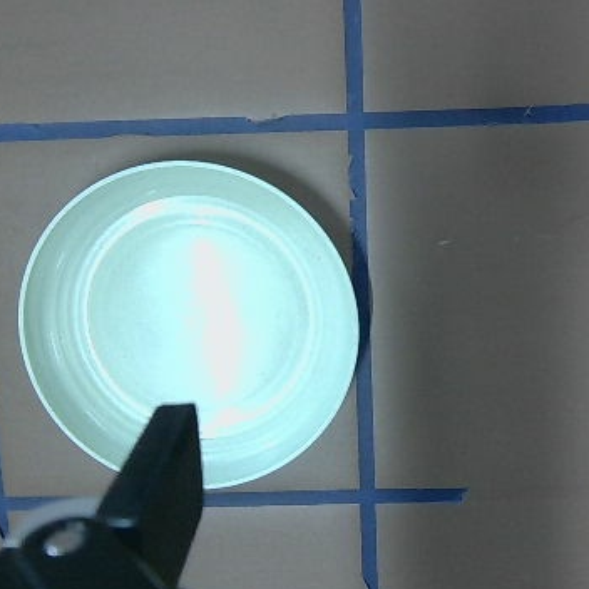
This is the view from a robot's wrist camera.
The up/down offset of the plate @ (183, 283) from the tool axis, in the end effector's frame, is 5.4 cm down.
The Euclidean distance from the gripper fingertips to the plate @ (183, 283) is 33.2 cm.
